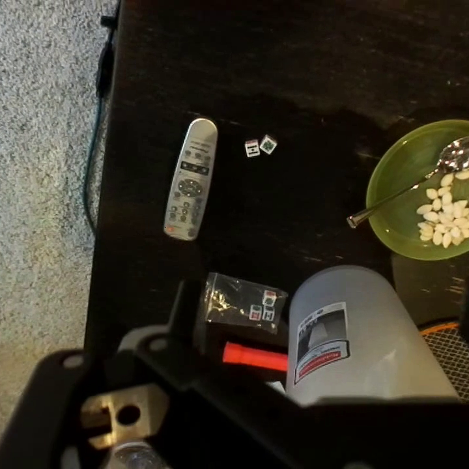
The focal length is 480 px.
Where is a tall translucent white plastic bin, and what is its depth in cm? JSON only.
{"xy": [365, 332], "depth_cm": 48.6}
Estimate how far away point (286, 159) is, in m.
0.60
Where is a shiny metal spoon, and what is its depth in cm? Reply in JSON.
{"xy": [460, 156], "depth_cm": 58.0}
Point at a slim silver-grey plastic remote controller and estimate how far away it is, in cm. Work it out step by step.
Pixel: (191, 180)
Endpoints: (173, 174), (210, 182)
Apparent size = sqrt((210 - 173)**2 + (182 - 174)**2) = 38 px
Real size ~ 4.8 cm
Depth = focal length * real size / apparent size = 480 * 4.8 / 38 = 60.6 cm
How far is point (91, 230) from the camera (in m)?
1.11
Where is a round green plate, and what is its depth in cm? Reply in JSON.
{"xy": [404, 163], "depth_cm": 60.0}
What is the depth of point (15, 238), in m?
1.12
